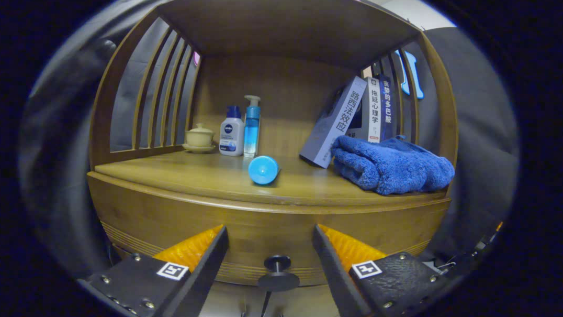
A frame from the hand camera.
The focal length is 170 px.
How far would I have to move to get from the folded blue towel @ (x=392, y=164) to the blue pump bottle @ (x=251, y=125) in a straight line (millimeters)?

~334 mm

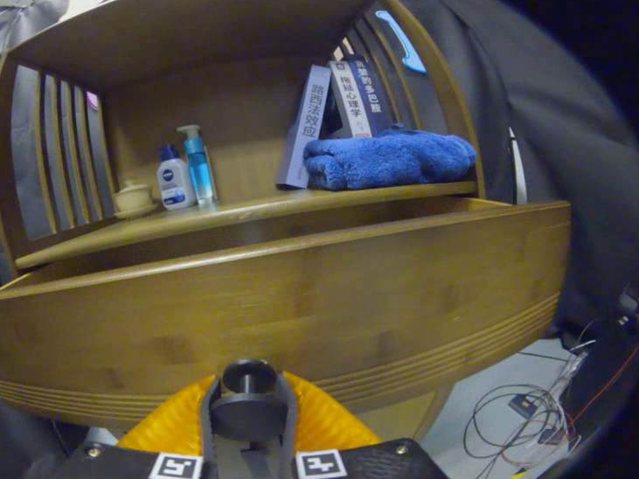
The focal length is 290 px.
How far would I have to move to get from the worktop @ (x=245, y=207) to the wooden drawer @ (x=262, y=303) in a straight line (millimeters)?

~136 mm

